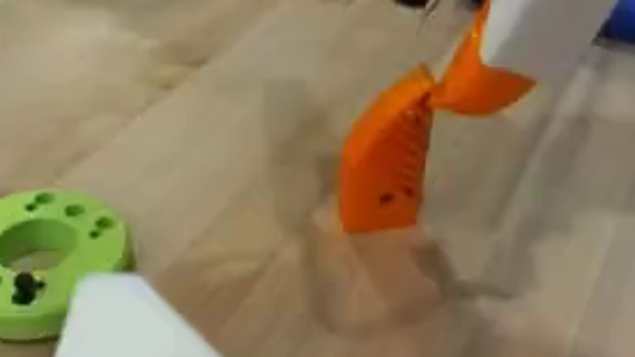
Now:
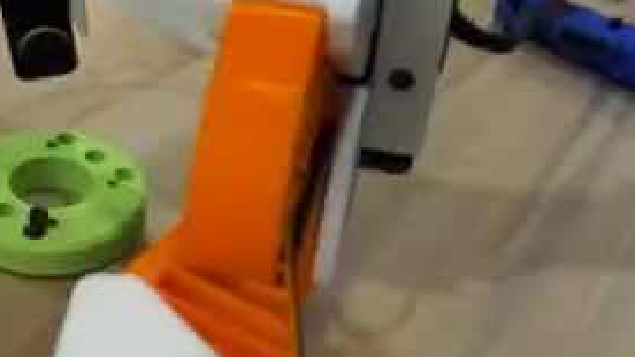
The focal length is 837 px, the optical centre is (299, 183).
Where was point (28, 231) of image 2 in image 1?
[17, 298]
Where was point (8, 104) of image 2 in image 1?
out of view
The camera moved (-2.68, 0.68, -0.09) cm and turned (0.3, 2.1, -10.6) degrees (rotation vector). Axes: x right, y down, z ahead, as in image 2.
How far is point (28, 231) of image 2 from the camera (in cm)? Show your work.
Same point in image 1: (17, 298)
Lens distortion: small
With the camera's turn undone = (17, 298) rotated by (-0.3, -2.1, 10.6) degrees = (-35, 247)
Disparity in x = -35 - 28 = -63 px
Pixels from centre = -35 - 299 = -334 px
Depth = (focal length · move right - pixels from centre · move ahead) / disparity = (837 · (-2.68) - (-334) · (-0.09)) / (-63) = (-2243.16 - 30.06) / (-63) = -2273.22 / (-63) = 36.1 cm
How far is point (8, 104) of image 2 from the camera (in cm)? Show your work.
Same point in image 1: out of view, so can't triangulate
Estimated depth ≈ 46.3 cm
